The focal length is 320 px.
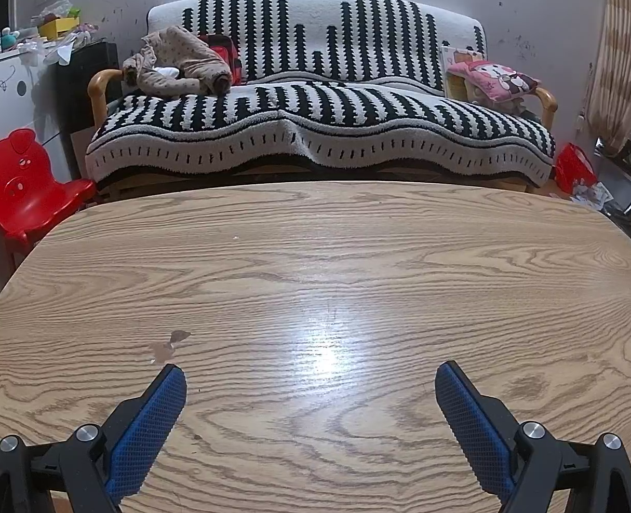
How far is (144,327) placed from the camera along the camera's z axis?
0.262 meters

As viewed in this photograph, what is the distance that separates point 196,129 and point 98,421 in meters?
0.793

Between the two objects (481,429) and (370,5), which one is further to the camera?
(370,5)

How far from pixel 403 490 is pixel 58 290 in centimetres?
40.6

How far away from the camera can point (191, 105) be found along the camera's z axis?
32.15 inches

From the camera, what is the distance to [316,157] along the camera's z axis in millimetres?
875

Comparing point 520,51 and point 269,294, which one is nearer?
point 269,294

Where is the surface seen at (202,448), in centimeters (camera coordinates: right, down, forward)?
(-7.9, 13.3, 18.3)

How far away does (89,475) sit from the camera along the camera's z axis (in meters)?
0.045

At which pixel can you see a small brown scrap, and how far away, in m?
[179,335], 0.259 m

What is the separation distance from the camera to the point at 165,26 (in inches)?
39.43

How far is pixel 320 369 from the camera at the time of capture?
0.242m

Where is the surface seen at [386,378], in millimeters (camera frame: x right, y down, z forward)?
(56, 96, 235)

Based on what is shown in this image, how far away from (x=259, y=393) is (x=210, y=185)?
77.9 centimetres

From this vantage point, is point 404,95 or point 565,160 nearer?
point 404,95

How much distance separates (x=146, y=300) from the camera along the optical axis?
0.289 m

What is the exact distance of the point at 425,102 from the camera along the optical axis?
3.088ft

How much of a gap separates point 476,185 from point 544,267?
28.06 inches

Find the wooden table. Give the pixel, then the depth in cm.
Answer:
(358, 261), 34.6 cm
